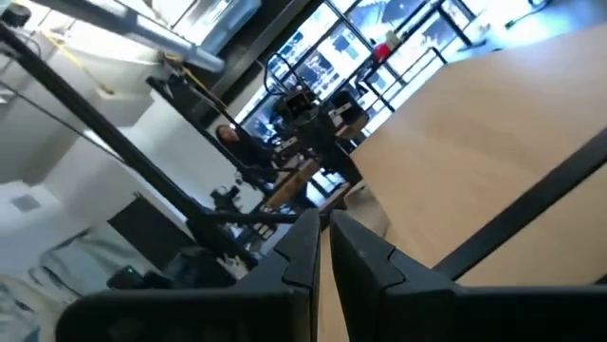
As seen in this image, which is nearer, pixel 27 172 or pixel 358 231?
pixel 358 231

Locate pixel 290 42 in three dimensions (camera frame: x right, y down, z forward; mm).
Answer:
(-152, -1699, 4148)

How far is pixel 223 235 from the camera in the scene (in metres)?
0.777

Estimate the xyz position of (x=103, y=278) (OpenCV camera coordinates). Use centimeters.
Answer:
(-177.6, 98.7, 273.8)

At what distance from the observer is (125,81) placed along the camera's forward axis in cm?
351.0

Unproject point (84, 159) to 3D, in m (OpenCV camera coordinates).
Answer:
(-2.581, -0.111, 3.634)

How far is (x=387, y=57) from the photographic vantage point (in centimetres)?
401.7

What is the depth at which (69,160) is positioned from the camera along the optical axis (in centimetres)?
366.2

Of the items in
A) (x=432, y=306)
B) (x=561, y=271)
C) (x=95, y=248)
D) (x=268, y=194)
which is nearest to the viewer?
(x=432, y=306)

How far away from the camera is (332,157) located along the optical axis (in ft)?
2.389

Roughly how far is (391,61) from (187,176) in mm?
2974

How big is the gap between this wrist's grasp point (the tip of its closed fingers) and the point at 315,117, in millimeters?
501

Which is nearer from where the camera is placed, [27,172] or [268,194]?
[268,194]

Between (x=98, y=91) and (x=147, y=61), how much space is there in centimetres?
65.5

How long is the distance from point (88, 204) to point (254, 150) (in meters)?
2.431

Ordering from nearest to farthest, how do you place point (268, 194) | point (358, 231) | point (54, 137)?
point (358, 231)
point (268, 194)
point (54, 137)

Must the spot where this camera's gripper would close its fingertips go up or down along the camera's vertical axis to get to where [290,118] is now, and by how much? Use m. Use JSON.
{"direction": "up", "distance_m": 0.120}

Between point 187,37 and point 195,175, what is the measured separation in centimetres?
159.6

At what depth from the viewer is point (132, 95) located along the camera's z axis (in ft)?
12.073

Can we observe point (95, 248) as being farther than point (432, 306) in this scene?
Yes

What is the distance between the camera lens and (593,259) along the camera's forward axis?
0.233 meters

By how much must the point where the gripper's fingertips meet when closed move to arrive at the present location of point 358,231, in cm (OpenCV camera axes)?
(0.5, -0.1, -2.4)

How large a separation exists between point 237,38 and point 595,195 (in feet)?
14.340

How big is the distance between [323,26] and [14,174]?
4098 mm

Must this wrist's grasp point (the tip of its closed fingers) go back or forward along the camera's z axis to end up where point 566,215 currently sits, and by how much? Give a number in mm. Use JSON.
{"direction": "forward", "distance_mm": 168}

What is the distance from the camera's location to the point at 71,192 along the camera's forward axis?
3.706 meters

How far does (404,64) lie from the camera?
13.311ft
